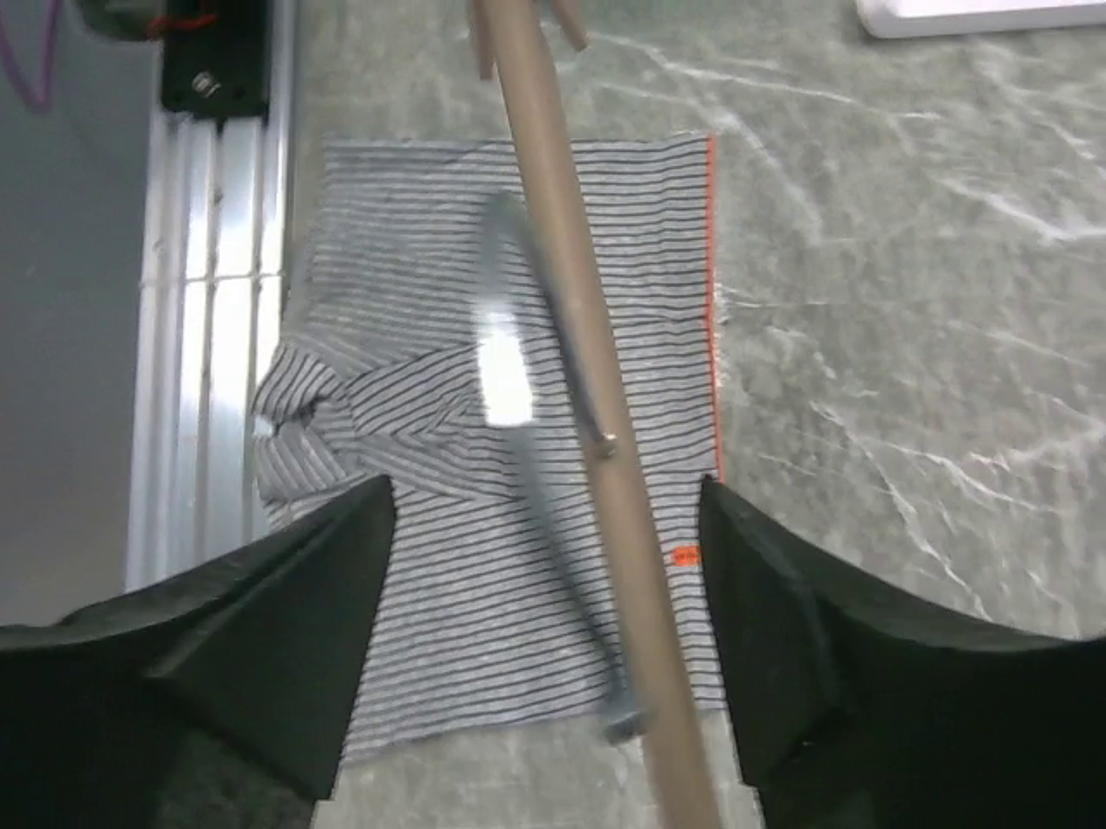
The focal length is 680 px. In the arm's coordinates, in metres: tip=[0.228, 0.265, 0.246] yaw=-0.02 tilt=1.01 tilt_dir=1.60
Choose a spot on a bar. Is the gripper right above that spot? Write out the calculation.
Bar: pixel (593, 379)
Spot straight below the gripper: (593, 499)
Gap right in the picture ≈ 0.013 m
Gap up in the picture ≈ 0.021 m
Picture right, in the arm's axes = (cos(yaw), sin(yaw)) = (cos(-0.02), sin(-0.02)) = (1.000, -0.020)
Picture up, in the arm's axes = (-sin(yaw), cos(yaw)) = (0.020, 1.000)
Move = gap right × picture right + gap up × picture up = 0.013 × (1.000, -0.020) + 0.021 × (0.020, 1.000) = (0.013, 0.021) m
New position = tip + move = (0.228, 0.265) + (0.013, 0.021) = (0.241, 0.286) m
Length of the move = √(0.013² + 0.021²) = 0.025 m
Lined up (within 0.02 m)? 0.025 ≥ 0.02, so no
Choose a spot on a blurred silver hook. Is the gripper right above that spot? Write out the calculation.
Blurred silver hook: pixel (541, 513)
Spot straight below the gripper: (593, 499)
Gap right in the picture ≈ -0.029 m
Gap up in the picture ≈ -0.008 m
Picture right, in the arm's axes = (cos(yaw), sin(yaw)) = (cos(-0.02), sin(-0.02)) = (1.000, -0.020)
Picture up, in the arm's axes = (-sin(yaw), cos(yaw)) = (0.020, 1.000)
Move = gap right × picture right + gap up × picture up = -0.029 × (1.000, -0.020) + (-0.008) × (0.020, 1.000) = (-0.029, -0.007) m
New position = tip + move = (0.228, 0.265) + (-0.029, -0.007) = (0.199, 0.258) m
Length of the move = √((-0.029)² + (-0.007)²) = 0.030 m
Lined up (within 0.02 m)? 0.030 ≥ 0.02, so no
